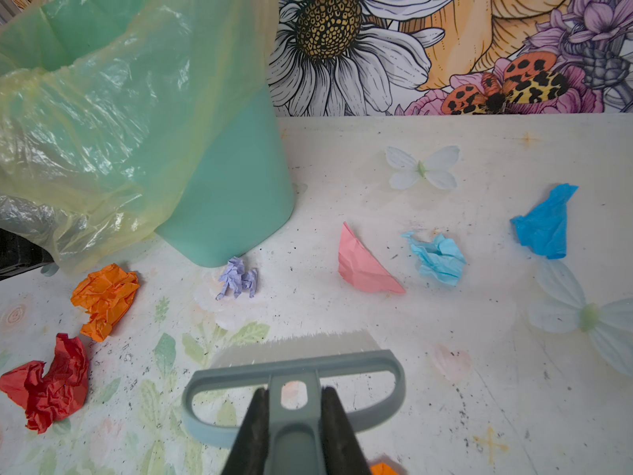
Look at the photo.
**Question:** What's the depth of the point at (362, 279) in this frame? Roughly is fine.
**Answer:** The distance from the camera to the point at (362, 279) is 33cm.

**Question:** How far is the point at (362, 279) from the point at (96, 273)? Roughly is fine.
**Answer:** The segment joining the point at (362, 279) and the point at (96, 273) has a length of 40cm.

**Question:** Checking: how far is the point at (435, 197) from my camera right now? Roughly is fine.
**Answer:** The photo places the point at (435, 197) at a depth of 38cm.

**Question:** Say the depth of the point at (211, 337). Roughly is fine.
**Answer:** In camera coordinates, the point at (211, 337) has a depth of 33cm.

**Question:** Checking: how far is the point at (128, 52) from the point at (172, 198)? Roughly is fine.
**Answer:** The 3D distance between the point at (128, 52) and the point at (172, 198) comes to 9cm.

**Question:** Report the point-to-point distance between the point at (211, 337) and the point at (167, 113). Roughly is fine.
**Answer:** The real-world distance between the point at (211, 337) and the point at (167, 113) is approximately 25cm.

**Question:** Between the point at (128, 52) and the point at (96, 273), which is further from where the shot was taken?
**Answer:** Of the point at (96, 273) and the point at (128, 52), the more distant from the viewpoint is the point at (96, 273).

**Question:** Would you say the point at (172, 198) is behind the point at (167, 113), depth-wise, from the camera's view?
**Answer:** yes

